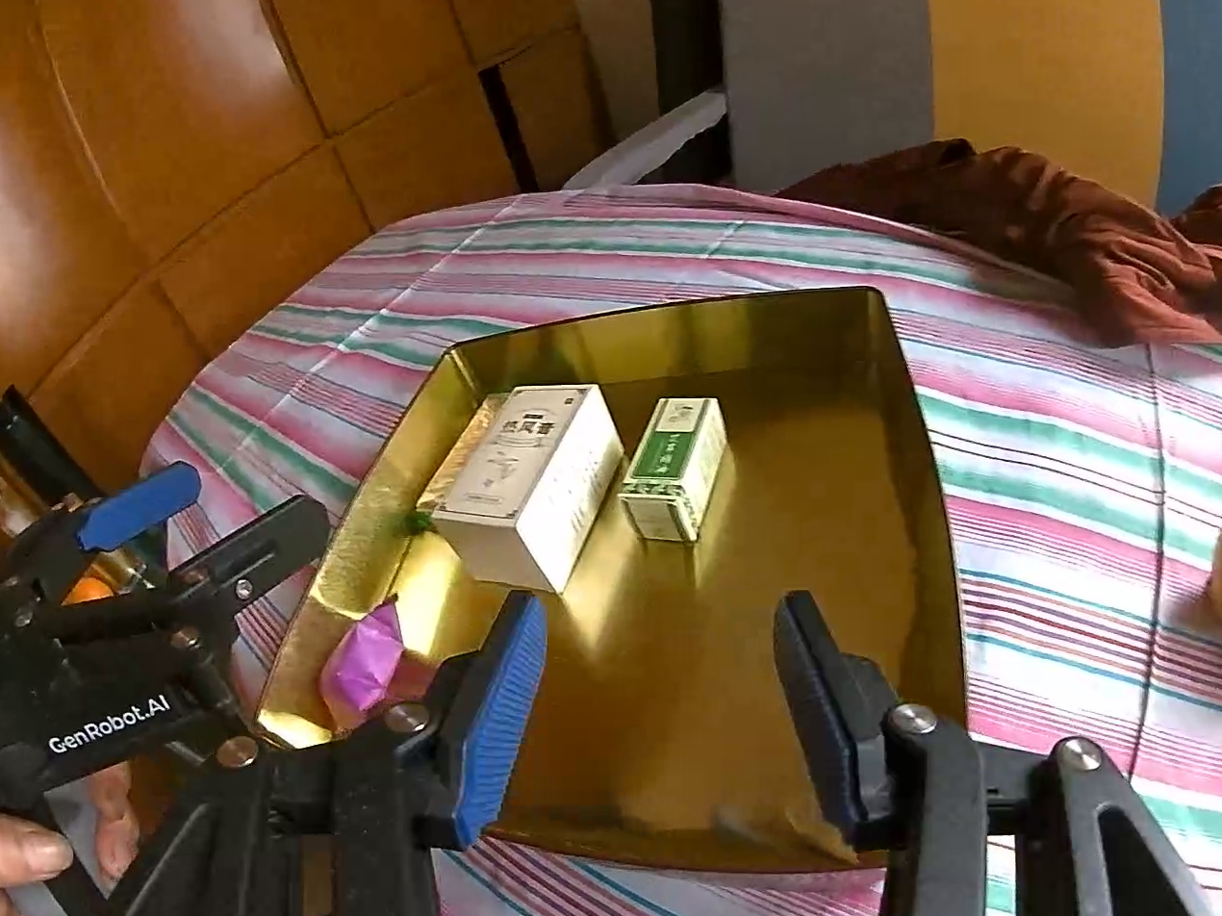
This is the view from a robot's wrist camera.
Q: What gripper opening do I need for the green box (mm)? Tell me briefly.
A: 42 mm wide.
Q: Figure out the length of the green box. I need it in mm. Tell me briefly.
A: 76 mm or so.
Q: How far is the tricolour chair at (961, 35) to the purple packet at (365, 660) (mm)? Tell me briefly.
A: I get 1011 mm.
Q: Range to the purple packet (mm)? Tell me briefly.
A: I'd estimate 229 mm.
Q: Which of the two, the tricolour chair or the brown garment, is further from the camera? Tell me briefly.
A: The farther one is the tricolour chair.
